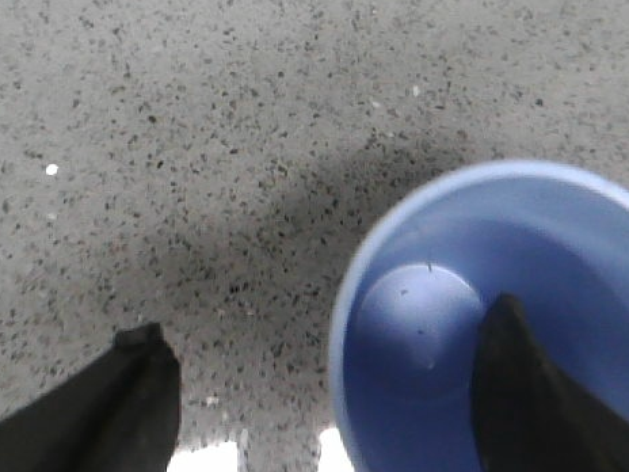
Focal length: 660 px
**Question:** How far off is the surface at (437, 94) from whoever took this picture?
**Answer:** 0.241 m.

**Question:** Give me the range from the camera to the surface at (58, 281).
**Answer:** 0.230 m.

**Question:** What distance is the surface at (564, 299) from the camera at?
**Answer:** 0.168 m.

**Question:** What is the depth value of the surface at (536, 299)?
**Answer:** 0.181 m.

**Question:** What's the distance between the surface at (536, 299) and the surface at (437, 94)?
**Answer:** 0.093 m.

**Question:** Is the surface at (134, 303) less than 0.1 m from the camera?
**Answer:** No.

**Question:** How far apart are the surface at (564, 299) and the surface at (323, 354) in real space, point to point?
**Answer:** 0.090 m.

